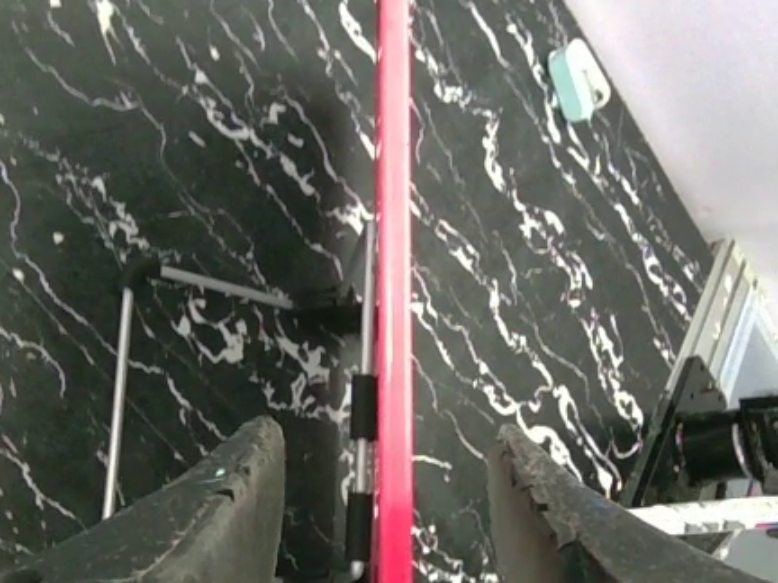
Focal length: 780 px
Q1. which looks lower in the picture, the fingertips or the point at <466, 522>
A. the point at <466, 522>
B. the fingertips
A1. A.

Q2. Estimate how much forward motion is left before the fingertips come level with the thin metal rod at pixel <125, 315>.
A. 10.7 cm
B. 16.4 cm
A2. B.

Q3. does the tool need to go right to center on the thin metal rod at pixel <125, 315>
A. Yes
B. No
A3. B.

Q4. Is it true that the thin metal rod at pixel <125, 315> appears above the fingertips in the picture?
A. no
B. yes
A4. B.

